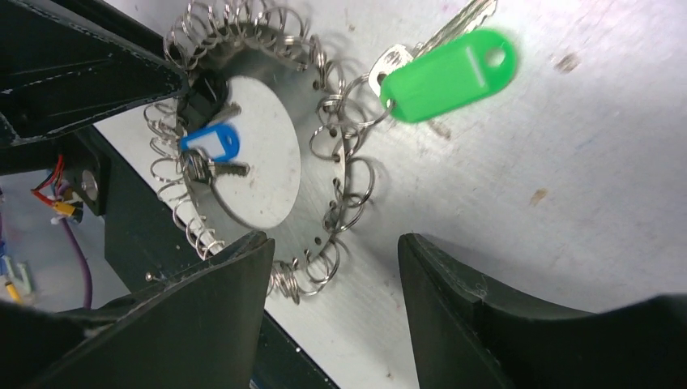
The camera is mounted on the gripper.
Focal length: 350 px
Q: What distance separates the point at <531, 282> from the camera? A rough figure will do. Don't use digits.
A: thirteen centimetres
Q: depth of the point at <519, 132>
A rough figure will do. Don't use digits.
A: twelve centimetres
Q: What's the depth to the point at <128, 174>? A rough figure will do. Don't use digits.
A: thirty centimetres
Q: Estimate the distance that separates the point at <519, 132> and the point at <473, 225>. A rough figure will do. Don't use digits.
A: four centimetres
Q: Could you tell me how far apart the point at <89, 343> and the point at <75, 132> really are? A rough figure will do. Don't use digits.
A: thirty-six centimetres
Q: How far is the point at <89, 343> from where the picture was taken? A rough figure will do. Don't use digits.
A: five centimetres
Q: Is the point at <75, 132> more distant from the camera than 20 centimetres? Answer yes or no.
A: yes
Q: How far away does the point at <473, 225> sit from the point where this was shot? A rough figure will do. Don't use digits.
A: thirteen centimetres
